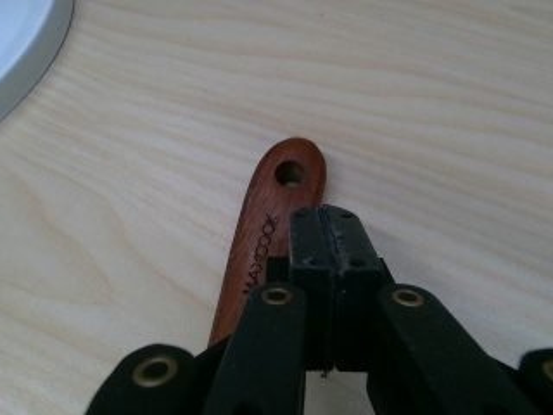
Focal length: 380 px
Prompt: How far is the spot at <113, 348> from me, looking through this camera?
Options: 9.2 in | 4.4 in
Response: 4.4 in

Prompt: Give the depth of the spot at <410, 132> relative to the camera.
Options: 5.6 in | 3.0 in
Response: 5.6 in

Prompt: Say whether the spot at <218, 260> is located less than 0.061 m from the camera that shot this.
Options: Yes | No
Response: No

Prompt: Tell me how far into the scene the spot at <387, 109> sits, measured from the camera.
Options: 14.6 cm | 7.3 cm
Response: 14.6 cm

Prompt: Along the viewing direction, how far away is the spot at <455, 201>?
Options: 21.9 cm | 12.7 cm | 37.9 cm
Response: 12.7 cm

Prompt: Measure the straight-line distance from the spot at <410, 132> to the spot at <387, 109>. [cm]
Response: 1.3 cm

